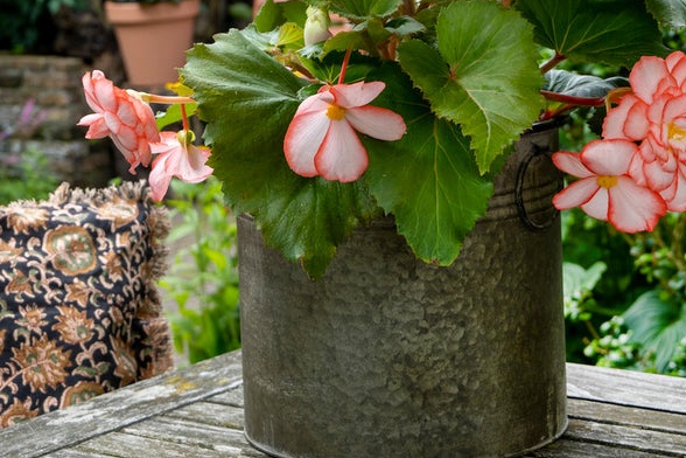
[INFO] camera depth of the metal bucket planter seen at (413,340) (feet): 4.7
